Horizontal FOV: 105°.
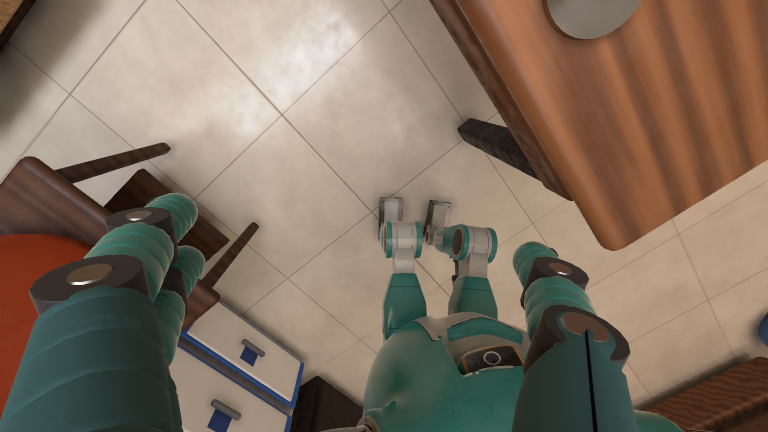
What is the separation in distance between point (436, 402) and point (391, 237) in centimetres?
45.3

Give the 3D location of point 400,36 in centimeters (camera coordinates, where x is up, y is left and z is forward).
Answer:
(60.2, -5.5, 99.7)

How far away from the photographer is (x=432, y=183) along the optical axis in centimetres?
120.5

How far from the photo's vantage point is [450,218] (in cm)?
127.0

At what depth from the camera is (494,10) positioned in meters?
0.315

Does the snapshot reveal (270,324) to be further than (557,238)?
Yes

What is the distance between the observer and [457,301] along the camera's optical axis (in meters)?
0.784

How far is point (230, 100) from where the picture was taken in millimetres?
1045

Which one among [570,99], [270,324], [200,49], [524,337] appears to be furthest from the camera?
[270,324]

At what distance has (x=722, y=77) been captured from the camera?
13.93 inches

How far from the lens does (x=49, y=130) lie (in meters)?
1.051

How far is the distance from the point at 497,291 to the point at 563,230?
0.407 m

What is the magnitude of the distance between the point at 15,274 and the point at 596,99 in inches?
39.43

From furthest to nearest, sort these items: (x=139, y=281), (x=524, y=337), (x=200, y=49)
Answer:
(x=200, y=49) > (x=524, y=337) > (x=139, y=281)

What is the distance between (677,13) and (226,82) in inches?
44.69

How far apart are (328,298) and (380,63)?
3.344ft

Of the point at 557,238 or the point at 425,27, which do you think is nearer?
the point at 425,27

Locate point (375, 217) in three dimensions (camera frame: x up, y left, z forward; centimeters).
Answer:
(-0.6, 3.6, 125.0)

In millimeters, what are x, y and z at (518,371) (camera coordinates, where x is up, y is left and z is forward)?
(-204, -177, 390)

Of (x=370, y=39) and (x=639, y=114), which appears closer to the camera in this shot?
(x=639, y=114)

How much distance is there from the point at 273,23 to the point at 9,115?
97.8cm

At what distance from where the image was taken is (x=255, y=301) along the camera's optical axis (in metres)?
1.383

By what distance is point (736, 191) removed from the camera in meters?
1.293
